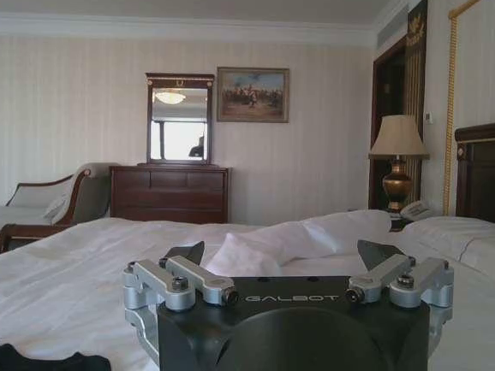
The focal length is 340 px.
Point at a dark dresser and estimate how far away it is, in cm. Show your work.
Pixel: (185, 193)
Edge pixels: (111, 191), (227, 195)
Size in pixels = √((227 - 111)² + (195 - 191)²) = 116 px
True size ≈ 112.1 cm
Depth = focal length × true size / size in pixels = 340 × 112.1 / 116 = 328.6 cm
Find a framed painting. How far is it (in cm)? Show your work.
Pixel: (253, 93)
Edge pixels: (217, 94), (289, 94)
Size in pixels = 289 - 217 = 72 px
True size ≈ 78.4 cm
Depth = focal length × true size / size in pixels = 340 × 78.4 / 72 = 370.2 cm
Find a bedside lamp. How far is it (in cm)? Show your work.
Pixel: (397, 140)
Edge pixels: (384, 117), (410, 188)
Size in pixels = √((410 - 384)² + (188 - 117)²) = 76 px
True size ≈ 55.6 cm
Depth = focal length × true size / size in pixels = 340 × 55.6 / 76 = 248.7 cm
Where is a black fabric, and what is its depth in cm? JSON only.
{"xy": [3, 351], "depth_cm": 55.9}
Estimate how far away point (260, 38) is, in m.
3.72
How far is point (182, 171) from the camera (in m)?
3.27
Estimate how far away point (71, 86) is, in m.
3.67
